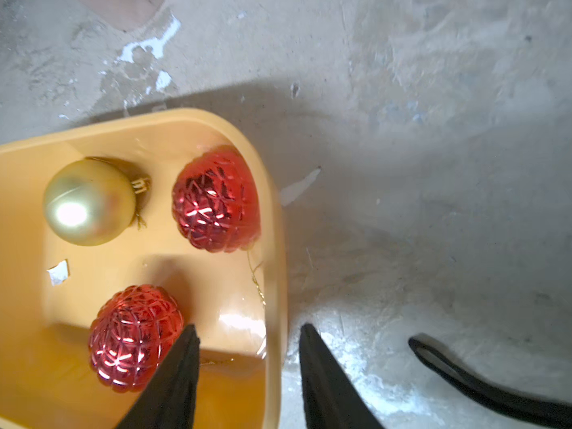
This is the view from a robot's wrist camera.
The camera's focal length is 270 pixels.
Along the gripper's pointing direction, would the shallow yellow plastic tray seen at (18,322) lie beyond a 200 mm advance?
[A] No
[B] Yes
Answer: A
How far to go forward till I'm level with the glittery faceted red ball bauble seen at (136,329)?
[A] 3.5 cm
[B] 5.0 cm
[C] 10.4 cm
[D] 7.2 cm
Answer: B
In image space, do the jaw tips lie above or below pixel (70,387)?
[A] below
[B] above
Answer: B
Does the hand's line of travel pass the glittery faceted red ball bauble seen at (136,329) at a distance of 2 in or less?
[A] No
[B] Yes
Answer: A
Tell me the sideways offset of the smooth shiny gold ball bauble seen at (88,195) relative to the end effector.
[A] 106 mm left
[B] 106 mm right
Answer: A
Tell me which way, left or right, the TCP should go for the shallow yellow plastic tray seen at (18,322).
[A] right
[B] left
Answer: B
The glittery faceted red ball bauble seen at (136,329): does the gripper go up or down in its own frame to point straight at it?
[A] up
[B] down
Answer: B
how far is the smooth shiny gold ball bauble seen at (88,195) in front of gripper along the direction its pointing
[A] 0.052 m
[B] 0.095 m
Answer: B
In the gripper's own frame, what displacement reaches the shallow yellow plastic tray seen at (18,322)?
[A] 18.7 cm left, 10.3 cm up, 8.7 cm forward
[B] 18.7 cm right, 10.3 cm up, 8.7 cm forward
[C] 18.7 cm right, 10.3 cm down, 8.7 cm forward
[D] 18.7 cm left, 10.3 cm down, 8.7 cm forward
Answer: D
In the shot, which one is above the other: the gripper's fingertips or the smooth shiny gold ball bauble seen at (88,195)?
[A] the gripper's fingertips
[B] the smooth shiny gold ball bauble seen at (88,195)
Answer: B
